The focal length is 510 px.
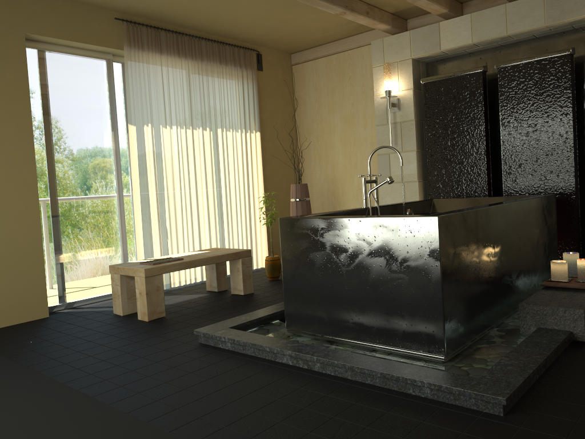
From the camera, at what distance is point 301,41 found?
6005mm

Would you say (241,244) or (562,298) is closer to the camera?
(562,298)

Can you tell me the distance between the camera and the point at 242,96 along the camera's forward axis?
583 cm

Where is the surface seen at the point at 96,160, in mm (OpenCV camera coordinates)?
(-1815, -477, 4698)

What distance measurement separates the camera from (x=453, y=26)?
4.78m

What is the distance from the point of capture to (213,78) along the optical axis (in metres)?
5.48

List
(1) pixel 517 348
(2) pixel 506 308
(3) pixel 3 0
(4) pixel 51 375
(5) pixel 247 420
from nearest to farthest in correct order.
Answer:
(5) pixel 247 420, (1) pixel 517 348, (4) pixel 51 375, (2) pixel 506 308, (3) pixel 3 0

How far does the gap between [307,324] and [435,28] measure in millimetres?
3309

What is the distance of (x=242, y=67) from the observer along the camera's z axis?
5.82 m

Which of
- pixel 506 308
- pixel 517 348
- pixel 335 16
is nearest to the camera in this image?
pixel 517 348

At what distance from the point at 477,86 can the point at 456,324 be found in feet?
9.36

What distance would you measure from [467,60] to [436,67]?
1.09 feet

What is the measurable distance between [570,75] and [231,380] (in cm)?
365

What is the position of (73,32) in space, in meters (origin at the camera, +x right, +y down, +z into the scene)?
(-1.89, -1.55, 4.38)

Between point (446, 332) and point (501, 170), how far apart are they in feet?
9.38

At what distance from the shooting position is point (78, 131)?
4573mm

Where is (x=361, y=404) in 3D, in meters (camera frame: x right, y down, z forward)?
(0.29, 0.82, 2.14)

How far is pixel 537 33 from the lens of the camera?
14.6ft

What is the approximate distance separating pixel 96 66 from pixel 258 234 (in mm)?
2481

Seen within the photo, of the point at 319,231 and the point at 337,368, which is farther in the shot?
the point at 319,231

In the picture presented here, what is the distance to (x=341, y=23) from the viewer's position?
544 cm

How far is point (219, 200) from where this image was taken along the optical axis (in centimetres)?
554

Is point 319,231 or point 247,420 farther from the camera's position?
point 319,231
